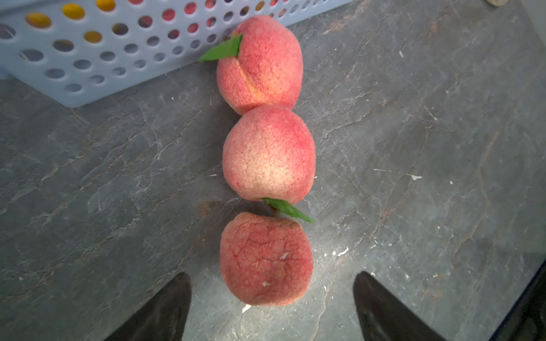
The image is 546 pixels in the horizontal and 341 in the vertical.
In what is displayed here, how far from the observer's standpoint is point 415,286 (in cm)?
20.1

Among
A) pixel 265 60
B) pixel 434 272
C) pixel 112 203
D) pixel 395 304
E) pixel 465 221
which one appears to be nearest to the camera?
pixel 395 304

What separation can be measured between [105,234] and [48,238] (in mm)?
33

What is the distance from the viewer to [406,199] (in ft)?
0.70

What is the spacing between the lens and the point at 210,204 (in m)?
0.16

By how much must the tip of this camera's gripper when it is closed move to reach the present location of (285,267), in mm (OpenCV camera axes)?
(9, 6, 26)

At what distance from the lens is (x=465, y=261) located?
0.22m

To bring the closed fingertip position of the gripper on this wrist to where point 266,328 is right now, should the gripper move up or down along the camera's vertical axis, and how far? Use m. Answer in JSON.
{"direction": "down", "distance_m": 0.071}

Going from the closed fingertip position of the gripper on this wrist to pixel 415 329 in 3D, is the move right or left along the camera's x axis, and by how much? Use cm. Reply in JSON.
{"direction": "right", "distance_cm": 4.5}

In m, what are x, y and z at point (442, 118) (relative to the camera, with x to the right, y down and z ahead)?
(0.224, -0.065, 0.249)

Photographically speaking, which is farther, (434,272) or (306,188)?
(434,272)

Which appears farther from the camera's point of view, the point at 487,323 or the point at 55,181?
the point at 487,323

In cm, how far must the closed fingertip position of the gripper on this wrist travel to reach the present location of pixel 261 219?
4.3

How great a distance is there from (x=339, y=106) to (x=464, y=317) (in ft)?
0.85

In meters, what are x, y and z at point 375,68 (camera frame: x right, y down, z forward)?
(0.127, -0.118, 0.232)

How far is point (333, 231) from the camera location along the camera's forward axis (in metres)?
0.19

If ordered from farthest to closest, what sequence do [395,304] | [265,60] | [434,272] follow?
[434,272]
[265,60]
[395,304]

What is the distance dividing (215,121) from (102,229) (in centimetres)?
11.5

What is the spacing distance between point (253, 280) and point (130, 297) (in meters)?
0.10

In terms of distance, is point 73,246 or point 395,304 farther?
point 73,246

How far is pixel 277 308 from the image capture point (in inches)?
6.42

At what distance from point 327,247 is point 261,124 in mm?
131

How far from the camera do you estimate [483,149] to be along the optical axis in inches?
10.26

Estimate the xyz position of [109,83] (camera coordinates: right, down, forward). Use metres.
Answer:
(-0.119, -0.061, 0.140)

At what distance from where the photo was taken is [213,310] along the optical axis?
151 millimetres

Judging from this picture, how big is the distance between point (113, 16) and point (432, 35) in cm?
36.7

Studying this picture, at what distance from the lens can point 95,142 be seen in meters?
0.15
